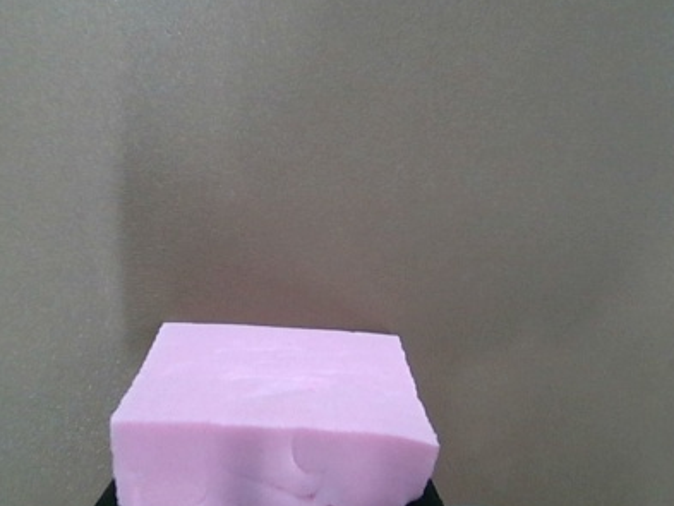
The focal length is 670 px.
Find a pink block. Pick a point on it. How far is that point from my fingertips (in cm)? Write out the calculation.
Where the fingertips would meet: at (276, 470), depth: about 16.4 cm
Pink block: at (275, 450), depth: about 11.7 cm
Ahead = object depth - fingertip depth = 11.7 - 16.4 = -4.7 cm
Right of the fingertips: about 0.3 cm
Down from the fingertips: about -2.1 cm
Straight-line distance = sqrt(ahead^2 + right^2 + down^2) = sqrt((-4.7)^2 + 0.3^2 + (-2.1)^2) = 5.2 cm
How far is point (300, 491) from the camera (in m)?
0.12
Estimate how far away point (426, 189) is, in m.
0.17
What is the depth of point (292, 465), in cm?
11.8
